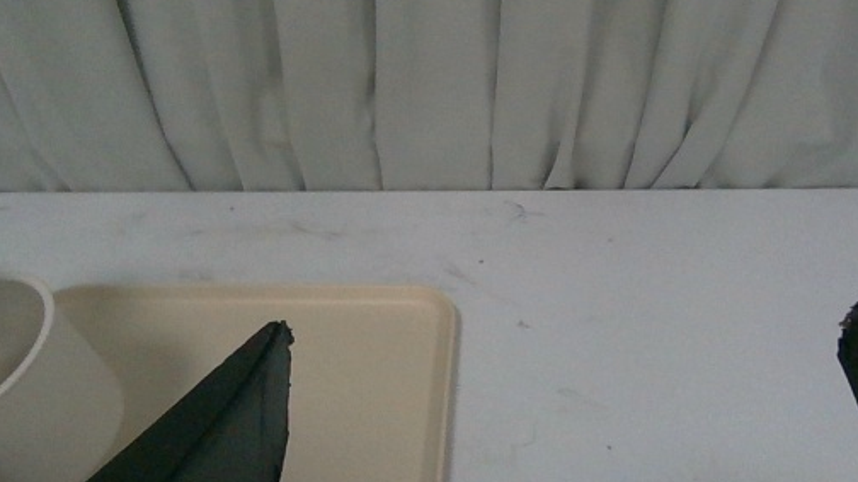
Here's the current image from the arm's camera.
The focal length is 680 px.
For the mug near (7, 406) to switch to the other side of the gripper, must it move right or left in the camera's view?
right
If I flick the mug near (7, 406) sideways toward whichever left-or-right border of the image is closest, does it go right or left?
left
